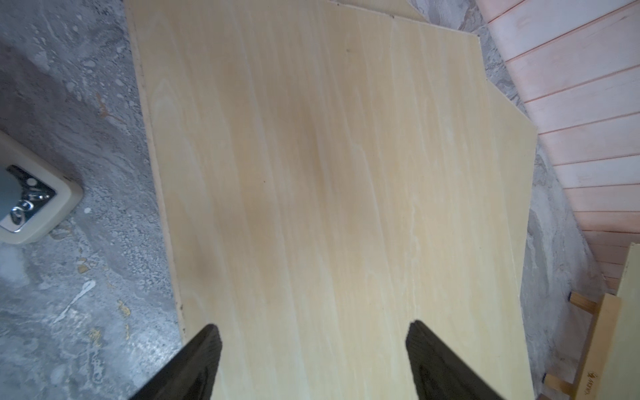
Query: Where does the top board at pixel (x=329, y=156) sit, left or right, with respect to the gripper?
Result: right
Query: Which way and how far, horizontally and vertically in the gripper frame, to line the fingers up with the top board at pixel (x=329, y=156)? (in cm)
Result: right by 1 cm, then up by 5 cm
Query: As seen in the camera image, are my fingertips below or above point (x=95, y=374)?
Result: above
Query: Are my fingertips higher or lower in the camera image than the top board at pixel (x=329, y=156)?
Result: lower
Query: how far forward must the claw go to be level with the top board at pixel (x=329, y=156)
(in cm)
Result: 9 cm
